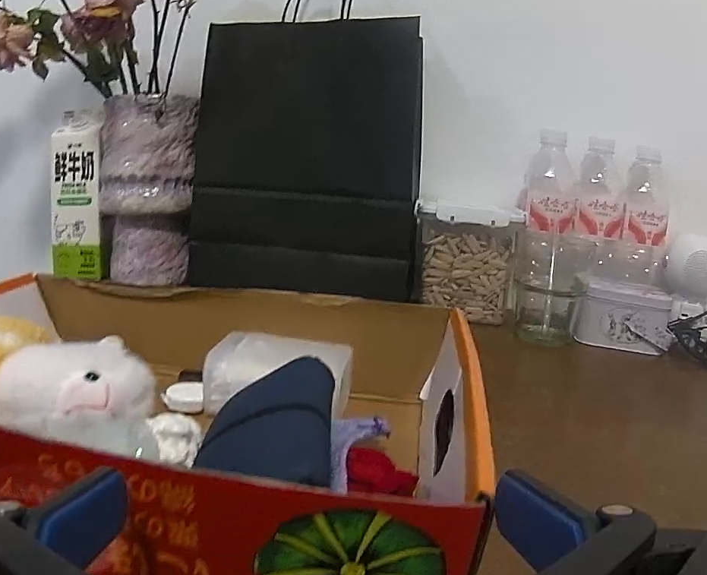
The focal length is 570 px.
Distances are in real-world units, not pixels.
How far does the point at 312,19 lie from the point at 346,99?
18.1cm

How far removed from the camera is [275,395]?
0.26 meters

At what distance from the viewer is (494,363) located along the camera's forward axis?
1.601ft

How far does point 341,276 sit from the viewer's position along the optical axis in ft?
2.03

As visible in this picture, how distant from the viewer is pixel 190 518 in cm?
16.1

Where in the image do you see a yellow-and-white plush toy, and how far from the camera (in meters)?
[77, 388], 0.222 meters

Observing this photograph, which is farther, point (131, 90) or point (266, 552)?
point (131, 90)

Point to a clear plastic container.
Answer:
(271, 358)

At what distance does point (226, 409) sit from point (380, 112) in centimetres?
40.2

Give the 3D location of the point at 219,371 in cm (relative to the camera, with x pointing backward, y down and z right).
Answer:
(-32.9, 4.9, -8.0)

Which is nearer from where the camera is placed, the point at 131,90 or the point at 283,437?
the point at 283,437

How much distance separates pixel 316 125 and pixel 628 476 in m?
0.46

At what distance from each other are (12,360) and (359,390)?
0.23 meters

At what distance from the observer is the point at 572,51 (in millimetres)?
630

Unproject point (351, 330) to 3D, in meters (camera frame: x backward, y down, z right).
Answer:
(-0.379, 0.029, -0.001)

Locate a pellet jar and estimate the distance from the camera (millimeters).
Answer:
[468,266], 600 millimeters

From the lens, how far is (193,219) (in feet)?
2.10

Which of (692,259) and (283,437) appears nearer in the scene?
(283,437)

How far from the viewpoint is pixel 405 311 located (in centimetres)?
37.1

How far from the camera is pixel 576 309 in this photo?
0.57 m
